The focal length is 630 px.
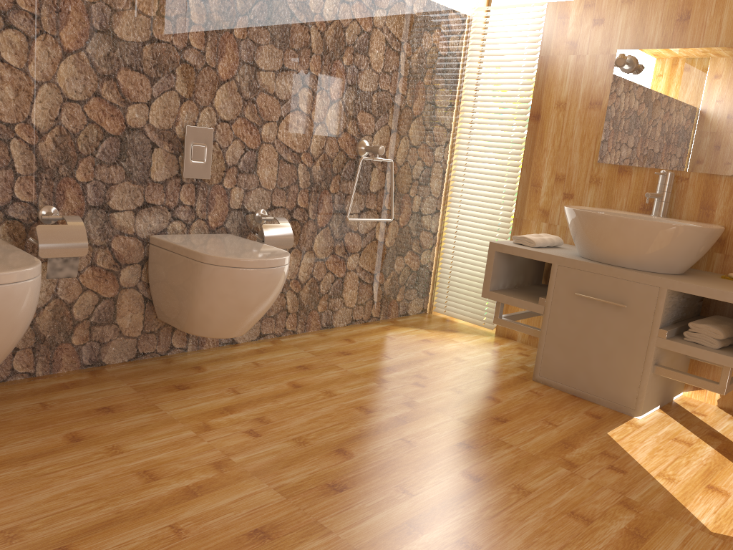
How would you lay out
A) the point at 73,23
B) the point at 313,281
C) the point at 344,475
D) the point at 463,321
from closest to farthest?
the point at 344,475 < the point at 73,23 < the point at 313,281 < the point at 463,321

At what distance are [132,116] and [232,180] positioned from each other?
1.61 feet

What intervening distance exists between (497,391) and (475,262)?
1115 millimetres

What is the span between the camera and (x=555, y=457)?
209 cm

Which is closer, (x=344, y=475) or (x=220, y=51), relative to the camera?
(x=344, y=475)

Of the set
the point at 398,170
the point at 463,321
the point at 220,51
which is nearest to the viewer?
the point at 220,51

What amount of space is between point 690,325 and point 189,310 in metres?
1.88

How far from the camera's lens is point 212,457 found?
183 centimetres

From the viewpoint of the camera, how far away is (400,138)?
3307mm

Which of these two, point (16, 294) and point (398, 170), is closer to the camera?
point (16, 294)

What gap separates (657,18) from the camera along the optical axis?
284 cm

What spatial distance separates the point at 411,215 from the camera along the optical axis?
350 centimetres

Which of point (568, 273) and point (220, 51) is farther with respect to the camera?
point (568, 273)

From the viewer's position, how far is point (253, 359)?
2.69m

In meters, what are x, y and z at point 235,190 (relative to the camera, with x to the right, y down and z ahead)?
(-0.55, -0.35, 2.65)

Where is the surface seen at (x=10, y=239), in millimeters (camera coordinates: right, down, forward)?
(-1163, -116, 2072)

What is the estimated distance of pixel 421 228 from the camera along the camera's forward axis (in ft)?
11.8

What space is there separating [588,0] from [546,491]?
7.73 ft

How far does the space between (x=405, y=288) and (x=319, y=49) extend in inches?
55.2

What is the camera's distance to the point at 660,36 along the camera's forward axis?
9.33 ft

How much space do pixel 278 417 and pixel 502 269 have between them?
137 centimetres

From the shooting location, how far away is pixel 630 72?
293 centimetres

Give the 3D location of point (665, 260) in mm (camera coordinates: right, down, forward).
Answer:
(1171, -58, 2488)
